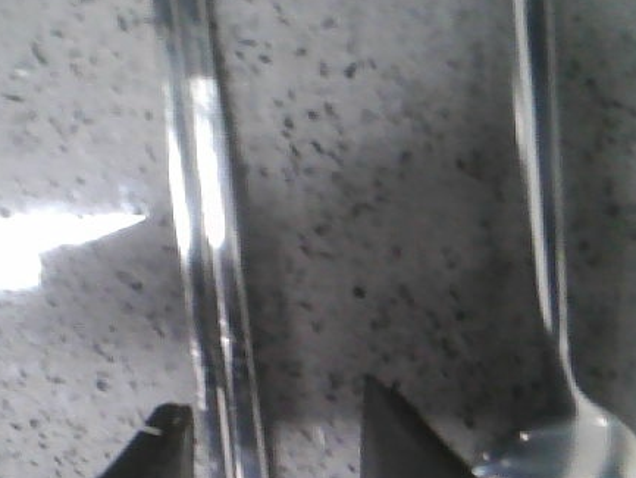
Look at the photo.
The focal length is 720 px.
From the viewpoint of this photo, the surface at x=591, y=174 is 14.0 centimeters away.
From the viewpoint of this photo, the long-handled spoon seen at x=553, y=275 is 14.4 centimeters away.
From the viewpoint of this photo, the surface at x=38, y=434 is 14.4 centimeters away.
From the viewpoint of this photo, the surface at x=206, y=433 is 14.6 centimeters away.
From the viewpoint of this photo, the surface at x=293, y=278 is 14.0 centimeters away.
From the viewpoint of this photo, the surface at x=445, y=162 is 13.7 centimeters away.
